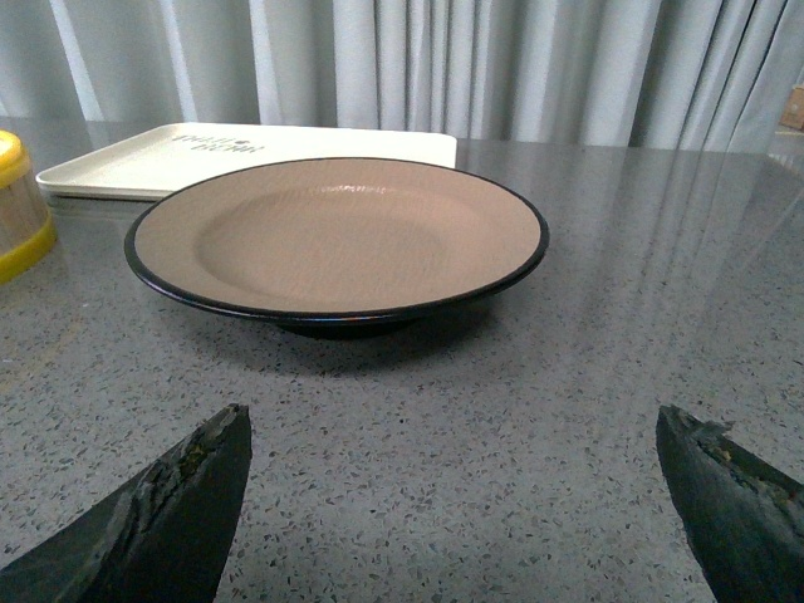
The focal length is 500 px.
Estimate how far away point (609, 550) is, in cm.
15.8
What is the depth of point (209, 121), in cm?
68.5
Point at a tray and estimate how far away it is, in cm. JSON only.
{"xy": [240, 153], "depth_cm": 58.4}
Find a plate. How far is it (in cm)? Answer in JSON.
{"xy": [337, 240], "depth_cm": 32.0}
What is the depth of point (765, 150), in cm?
64.3
